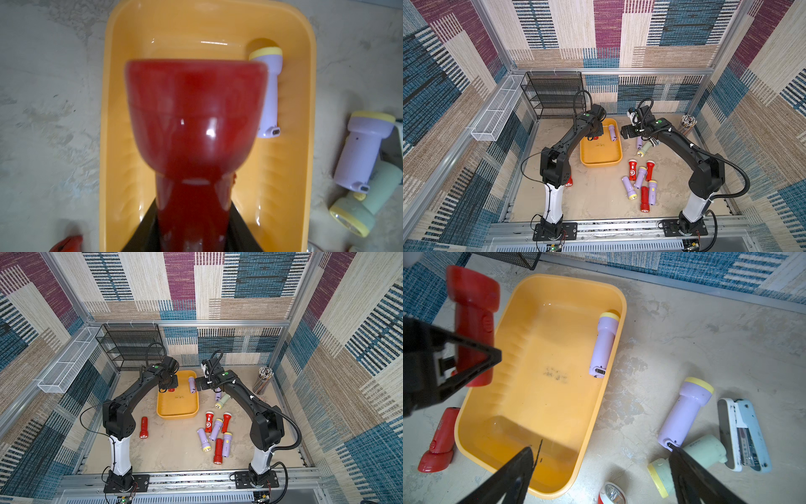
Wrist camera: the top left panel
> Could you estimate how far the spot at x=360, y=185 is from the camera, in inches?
8.6 inches
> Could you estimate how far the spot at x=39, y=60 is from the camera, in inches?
8.5 inches
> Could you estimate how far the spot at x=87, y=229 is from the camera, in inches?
8.8 inches
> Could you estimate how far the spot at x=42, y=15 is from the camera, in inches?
8.4 inches
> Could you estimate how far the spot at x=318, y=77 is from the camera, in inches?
9.5 inches
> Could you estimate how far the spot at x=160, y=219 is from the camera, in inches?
2.5 inches
